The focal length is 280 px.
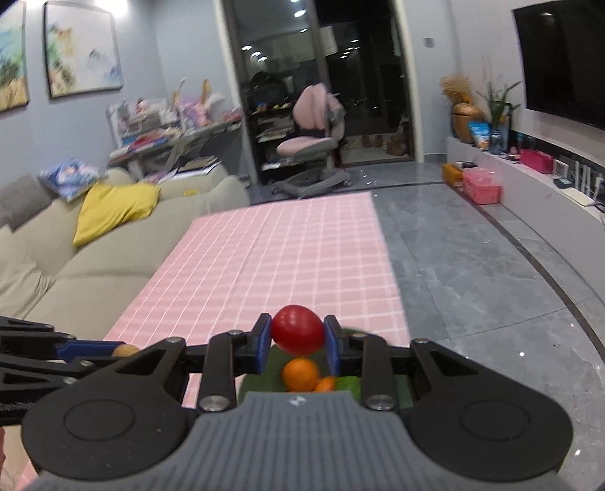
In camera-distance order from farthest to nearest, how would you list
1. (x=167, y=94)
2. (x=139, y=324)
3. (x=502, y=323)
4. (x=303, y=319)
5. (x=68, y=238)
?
(x=167, y=94), (x=68, y=238), (x=502, y=323), (x=139, y=324), (x=303, y=319)

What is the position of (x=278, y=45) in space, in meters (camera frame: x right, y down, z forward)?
(-0.215, -2.148, 2.335)

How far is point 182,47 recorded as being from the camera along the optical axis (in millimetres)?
2118

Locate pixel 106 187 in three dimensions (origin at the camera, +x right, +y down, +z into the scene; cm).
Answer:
(-105.9, -36.6, 126.7)

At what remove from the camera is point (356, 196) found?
95.5 cm

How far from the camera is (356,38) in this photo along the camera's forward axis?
8.417ft

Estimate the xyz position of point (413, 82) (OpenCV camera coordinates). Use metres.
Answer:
(1.119, -1.677, 2.237)

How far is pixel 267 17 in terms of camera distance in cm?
216.1

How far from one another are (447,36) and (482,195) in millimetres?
1763

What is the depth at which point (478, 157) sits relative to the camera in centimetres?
178.5

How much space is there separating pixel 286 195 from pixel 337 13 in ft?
7.37

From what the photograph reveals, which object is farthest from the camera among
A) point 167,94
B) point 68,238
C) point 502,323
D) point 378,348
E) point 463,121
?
point 167,94

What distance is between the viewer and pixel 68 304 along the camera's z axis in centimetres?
65.2

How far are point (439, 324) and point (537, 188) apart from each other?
1.08 metres

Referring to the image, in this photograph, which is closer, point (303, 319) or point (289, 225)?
point (303, 319)

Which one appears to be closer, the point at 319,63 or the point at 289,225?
the point at 289,225

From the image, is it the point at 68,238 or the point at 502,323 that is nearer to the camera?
the point at 502,323

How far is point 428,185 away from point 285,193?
1185 millimetres

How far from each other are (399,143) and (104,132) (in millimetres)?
3096

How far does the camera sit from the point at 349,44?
2620mm

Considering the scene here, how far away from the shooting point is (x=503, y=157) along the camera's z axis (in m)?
1.53

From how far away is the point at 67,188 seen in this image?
3.481 ft

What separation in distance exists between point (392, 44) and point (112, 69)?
2884 millimetres
